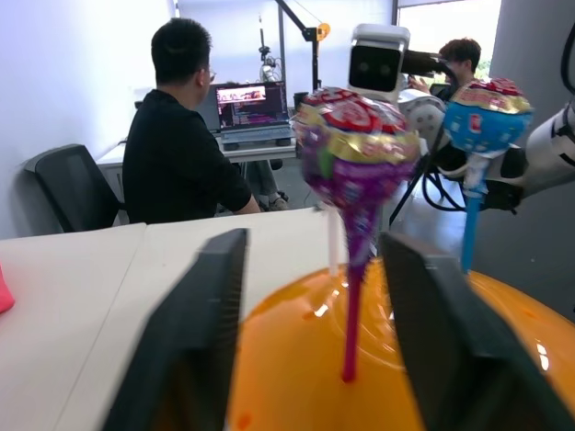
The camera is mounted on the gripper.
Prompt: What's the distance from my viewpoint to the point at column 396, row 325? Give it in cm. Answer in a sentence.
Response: Seen from the camera, the point at column 396, row 325 lies at a depth of 8.7 centimeters.

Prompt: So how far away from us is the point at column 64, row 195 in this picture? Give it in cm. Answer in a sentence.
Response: Looking through the camera, the point at column 64, row 195 is about 111.4 centimeters away.

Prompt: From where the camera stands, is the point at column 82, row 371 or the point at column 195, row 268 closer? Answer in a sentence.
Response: Checking the point at column 82, row 371 against the point at column 195, row 268, the one with less depth is the point at column 195, row 268.

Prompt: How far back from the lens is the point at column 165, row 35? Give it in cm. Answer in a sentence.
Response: From the viewpoint of this photo, the point at column 165, row 35 is 98.4 centimeters away.

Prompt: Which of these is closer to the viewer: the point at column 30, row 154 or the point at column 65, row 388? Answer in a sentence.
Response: For the point at column 30, row 154 versus the point at column 65, row 388, closer to the camera is the point at column 65, row 388.

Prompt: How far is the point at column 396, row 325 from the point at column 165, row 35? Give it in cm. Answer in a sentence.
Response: The distance separating the point at column 396, row 325 and the point at column 165, row 35 is roughly 109.8 centimeters.

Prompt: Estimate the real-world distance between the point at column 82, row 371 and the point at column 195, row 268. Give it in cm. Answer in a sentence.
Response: As the crow flies, the point at column 82, row 371 to the point at column 195, row 268 is 39.8 centimeters.

